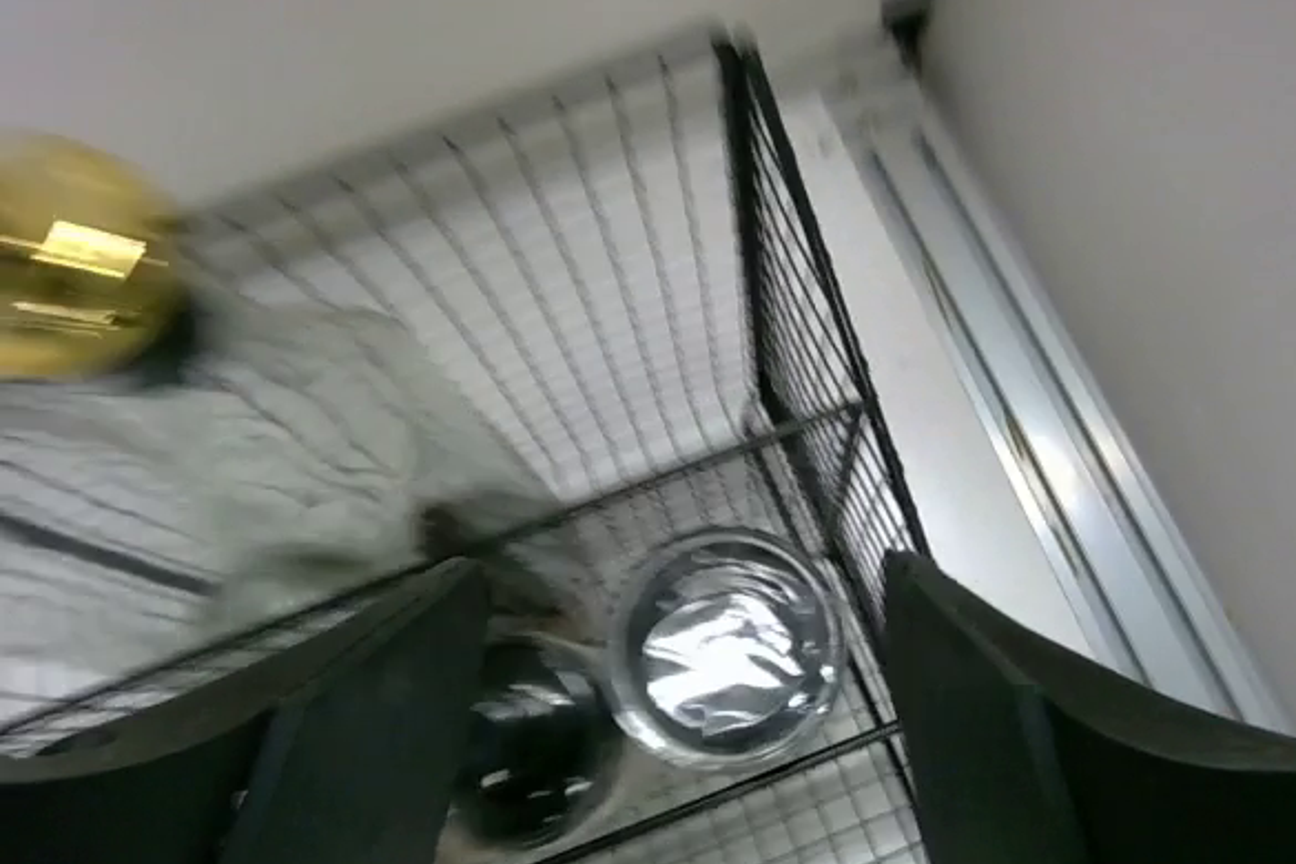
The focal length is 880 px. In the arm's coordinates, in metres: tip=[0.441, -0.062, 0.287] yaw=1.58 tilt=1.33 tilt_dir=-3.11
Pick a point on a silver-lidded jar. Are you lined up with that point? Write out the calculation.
Silver-lidded jar: at (725, 654)
Spot straight below the gripper: (725, 670)
Error right in the picture ≈ 0.000 m
Error up in the picture ≈ 0.004 m
Picture right, in the arm's axes = (cos(yaw), sin(yaw)) = (cos(1.58), sin(1.58)) = (-0.009, 1.000)
Picture up, in the arm's axes = (-sin(yaw), cos(yaw)) = (-1.000, -0.009)
Move = error right * picture right + error up * picture up = 0.000 * (-0.009, 1.000) + 0.004 * (-1.000, -0.009) = (-0.004, 0.000) m
Goal = tip + move = (0.441, -0.062) + (-0.004, 0.000) = (0.437, -0.062) m
Distance to move = sqrt((-0.004)^2 + 0.000^2) = 0.004 m
Lined up (within 0.02 m)? 0.004 < 0.02, so yes
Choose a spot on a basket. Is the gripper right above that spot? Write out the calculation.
Basket: at (599, 249)
Spot straight below the gripper: (725, 670)
Error right in the picture ≈ -0.078 m
Error up in the picture ≈ 0.259 m
Picture right, in the arm's axes = (cos(yaw), sin(yaw)) = (cos(1.58), sin(1.58)) = (-0.009, 1.000)
Picture up, in the arm's axes = (-sin(yaw), cos(yaw)) = (-1.000, -0.009)
Move = error right * picture right + error up * picture up = -0.078 * (-0.009, 1.000) + 0.259 * (-1.000, -0.009) = (-0.258, -0.080) m
Goal = tip + move = (0.441, -0.062) + (-0.258, -0.080) = (0.183, -0.142) m
Distance to move = sqrt((-0.258)^2 + (-0.080)^2) = 0.270 m
Lined up (within 0.02 m)? 0.270 >= 0.02, so no
